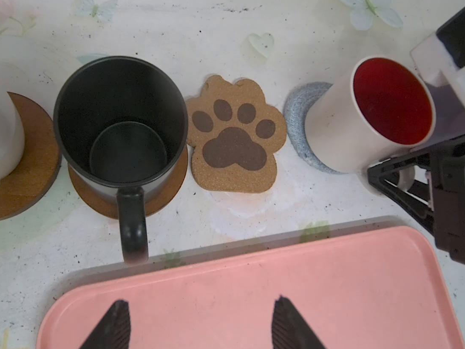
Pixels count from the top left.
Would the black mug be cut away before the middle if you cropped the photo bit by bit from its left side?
yes
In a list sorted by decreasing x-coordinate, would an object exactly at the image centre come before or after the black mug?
before
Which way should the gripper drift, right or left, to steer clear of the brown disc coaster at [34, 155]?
right
